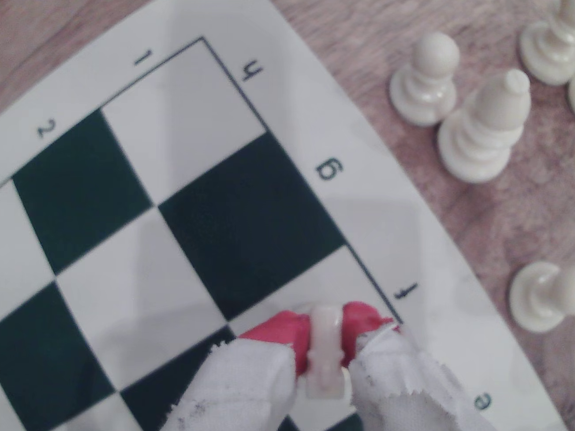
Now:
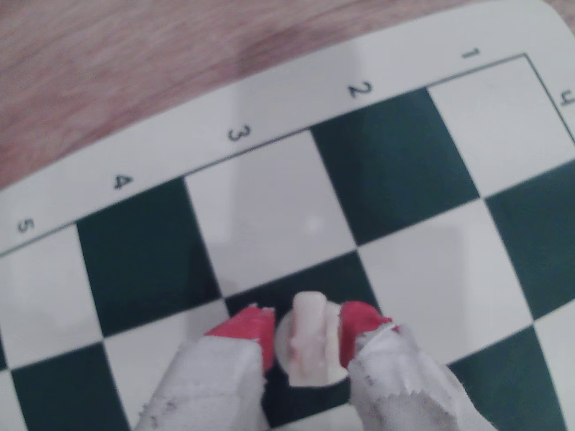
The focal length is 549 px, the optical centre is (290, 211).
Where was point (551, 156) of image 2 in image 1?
[231, 140]
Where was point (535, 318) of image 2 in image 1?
[228, 318]
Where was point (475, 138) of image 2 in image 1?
[145, 146]
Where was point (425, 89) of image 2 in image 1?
[99, 110]
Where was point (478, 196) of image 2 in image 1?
[151, 205]
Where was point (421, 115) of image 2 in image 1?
[96, 139]
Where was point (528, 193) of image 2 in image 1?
[204, 189]
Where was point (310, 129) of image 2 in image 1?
[12, 178]
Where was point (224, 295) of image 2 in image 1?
out of view
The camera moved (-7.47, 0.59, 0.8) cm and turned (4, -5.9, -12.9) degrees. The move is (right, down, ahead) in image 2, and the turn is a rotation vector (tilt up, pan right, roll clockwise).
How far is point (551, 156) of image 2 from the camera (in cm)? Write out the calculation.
Match in image 1: (231, 140)
Lens distortion: too large to triangulate
Depth by eye ≈ 14.3 cm
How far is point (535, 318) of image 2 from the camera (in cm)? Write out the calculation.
Match in image 1: (228, 318)
Lens distortion: too large to triangulate
Depth by eye ≈ 13.0 cm
